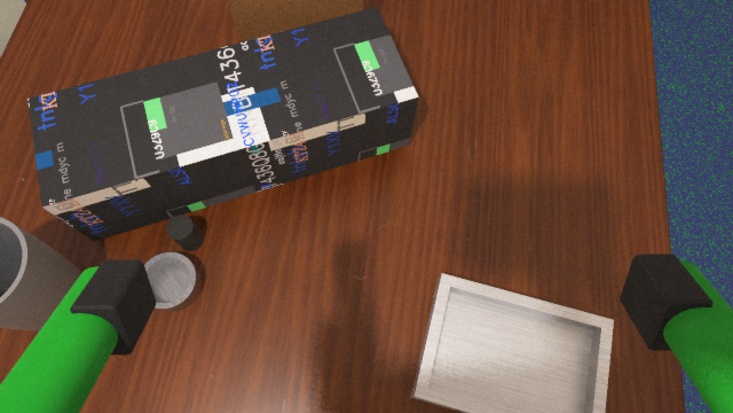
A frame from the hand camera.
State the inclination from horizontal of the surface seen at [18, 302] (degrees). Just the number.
89

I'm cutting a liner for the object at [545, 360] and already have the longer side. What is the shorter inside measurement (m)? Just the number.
0.065

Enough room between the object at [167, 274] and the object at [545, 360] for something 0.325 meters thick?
no

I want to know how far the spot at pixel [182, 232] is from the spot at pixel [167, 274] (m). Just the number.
0.035

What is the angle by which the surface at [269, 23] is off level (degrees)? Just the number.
90

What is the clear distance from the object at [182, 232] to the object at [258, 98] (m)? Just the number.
0.012

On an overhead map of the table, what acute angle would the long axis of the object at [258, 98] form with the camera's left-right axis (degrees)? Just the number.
19

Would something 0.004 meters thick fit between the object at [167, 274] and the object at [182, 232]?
yes

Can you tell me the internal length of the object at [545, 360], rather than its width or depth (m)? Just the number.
0.099

